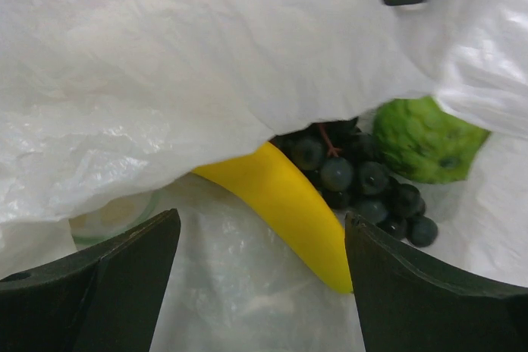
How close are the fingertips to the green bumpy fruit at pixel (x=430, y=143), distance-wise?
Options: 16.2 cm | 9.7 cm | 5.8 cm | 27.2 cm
9.7 cm
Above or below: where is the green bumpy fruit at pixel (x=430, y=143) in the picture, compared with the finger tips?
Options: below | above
above
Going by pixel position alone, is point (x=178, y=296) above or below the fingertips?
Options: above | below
below
